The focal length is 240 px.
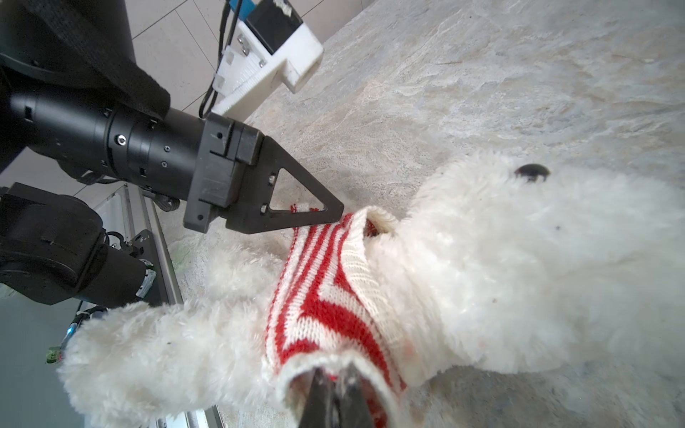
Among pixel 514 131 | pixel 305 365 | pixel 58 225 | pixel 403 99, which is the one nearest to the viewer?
pixel 305 365

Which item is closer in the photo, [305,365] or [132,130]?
[305,365]

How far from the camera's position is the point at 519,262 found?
0.10 metres

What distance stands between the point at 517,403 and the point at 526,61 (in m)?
0.36

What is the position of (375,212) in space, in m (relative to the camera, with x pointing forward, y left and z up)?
(0.135, -0.026, 0.009)

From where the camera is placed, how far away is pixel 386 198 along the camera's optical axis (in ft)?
0.90

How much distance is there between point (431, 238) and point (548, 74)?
0.32 meters

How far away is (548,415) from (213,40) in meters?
0.69

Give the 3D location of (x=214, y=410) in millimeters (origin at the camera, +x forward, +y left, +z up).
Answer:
(224, 107, -156)

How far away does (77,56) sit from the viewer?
114 mm

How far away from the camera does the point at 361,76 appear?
0.42 meters

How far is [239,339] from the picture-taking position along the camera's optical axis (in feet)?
0.44

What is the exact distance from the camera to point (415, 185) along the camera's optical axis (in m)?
0.27

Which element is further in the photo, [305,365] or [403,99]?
[403,99]

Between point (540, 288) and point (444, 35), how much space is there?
17.96 inches

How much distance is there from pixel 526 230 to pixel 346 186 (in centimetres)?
22.1

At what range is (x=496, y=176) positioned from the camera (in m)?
0.11

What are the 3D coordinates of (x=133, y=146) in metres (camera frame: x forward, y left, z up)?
(0.144, 0.117, 0.048)

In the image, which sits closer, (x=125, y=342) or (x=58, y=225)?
(x=125, y=342)

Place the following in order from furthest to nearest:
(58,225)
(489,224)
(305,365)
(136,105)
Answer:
(58,225) → (136,105) → (489,224) → (305,365)

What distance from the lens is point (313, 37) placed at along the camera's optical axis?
0.523 feet

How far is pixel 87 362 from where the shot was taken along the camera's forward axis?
0.13 metres

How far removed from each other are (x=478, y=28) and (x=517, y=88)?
161mm
